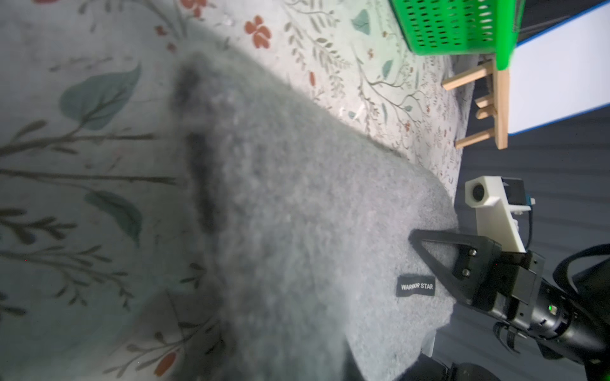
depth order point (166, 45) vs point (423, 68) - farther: point (423, 68)
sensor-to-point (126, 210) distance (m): 0.09
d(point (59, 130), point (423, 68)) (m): 0.38
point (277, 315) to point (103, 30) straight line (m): 0.12
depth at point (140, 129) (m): 0.09
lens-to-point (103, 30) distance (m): 0.08
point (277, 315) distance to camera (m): 0.09
